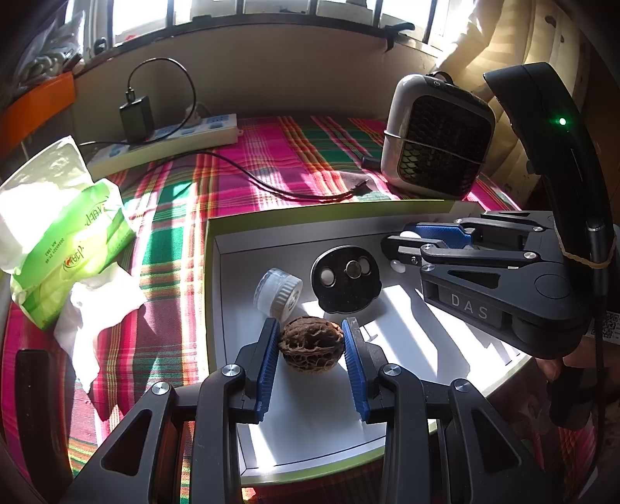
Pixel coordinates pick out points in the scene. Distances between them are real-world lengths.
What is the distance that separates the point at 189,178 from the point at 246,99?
0.911 ft

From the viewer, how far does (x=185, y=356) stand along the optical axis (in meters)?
0.12

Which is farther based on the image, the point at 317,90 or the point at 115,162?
the point at 317,90

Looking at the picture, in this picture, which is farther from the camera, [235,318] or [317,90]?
[317,90]

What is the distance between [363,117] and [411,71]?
0.616 ft

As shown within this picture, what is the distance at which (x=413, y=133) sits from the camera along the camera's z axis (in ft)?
0.62

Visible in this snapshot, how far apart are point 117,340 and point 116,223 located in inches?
3.64

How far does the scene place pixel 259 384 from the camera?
7.2 centimetres

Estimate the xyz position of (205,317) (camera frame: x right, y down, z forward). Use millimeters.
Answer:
(-48, 25, 102)

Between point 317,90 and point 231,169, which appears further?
point 317,90

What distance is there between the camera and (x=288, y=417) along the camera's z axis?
0.11 m

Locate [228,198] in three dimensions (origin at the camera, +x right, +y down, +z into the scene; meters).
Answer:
(-0.076, -0.061, 0.211)

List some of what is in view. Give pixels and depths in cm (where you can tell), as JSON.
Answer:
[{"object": "power strip", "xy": [164, 144], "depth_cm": 25.3}, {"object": "grey mesh-fronted fan", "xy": [436, 137]}, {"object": "green tissue pack", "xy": [66, 240]}, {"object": "brown walnut", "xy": [311, 344], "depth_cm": 10.3}, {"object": "small clear jar", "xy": [278, 291]}, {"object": "shallow white box", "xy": [217, 248]}]

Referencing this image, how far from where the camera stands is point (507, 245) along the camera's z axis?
0.385 ft

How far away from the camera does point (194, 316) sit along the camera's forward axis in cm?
13.7

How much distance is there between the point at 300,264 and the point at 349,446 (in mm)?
122

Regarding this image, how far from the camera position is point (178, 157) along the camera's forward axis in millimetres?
261

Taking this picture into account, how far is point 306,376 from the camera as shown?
0.398 feet
